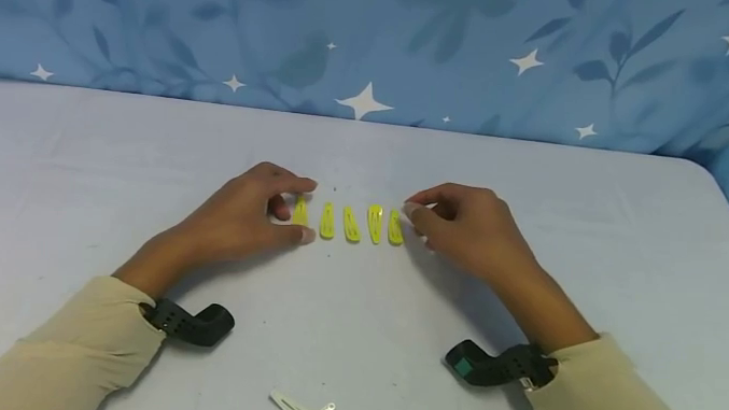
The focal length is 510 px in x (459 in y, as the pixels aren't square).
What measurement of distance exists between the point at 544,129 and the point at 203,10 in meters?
0.391

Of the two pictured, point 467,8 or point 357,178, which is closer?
point 467,8

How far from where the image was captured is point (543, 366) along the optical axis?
1.248 feet

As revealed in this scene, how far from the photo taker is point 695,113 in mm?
592

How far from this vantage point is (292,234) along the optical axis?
434mm

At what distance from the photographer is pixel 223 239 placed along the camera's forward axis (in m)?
0.371

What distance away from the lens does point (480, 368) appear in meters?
0.386

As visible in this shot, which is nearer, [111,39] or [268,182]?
[268,182]

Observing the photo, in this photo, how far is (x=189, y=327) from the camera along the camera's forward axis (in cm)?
35.2

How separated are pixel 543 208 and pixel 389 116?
0.644 feet

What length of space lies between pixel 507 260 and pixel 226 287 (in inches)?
8.80

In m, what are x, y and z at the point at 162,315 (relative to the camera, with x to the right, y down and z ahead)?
(-0.145, 0.088, 0.343)

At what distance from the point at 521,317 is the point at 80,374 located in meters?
0.306

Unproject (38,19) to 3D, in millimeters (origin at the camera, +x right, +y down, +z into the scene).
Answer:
(-315, -201, 459)

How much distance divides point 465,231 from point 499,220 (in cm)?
2.9

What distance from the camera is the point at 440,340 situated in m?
0.425

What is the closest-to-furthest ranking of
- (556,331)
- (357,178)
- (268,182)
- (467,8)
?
1. (556,331)
2. (268,182)
3. (467,8)
4. (357,178)

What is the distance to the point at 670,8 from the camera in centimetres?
49.9

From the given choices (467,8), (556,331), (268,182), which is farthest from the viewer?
(467,8)

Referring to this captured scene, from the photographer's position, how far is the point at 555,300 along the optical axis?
383mm

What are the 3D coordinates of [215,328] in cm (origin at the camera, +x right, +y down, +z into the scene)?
(-11.3, 10.4, 36.6)

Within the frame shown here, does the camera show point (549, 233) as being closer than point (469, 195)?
No

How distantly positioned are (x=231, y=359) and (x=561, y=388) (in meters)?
0.230
